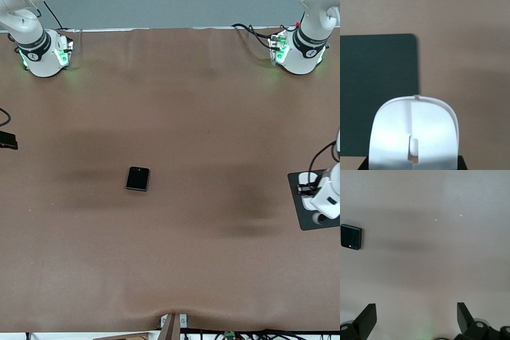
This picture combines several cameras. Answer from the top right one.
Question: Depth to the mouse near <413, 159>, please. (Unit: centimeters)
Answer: 13.2 cm

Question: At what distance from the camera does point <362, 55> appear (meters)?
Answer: 0.313 m

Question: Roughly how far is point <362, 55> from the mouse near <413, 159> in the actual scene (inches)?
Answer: 8.6 in

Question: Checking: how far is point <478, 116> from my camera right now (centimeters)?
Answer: 33.0 cm

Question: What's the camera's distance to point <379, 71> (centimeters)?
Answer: 31.8 cm

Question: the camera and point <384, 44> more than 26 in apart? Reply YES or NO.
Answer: NO

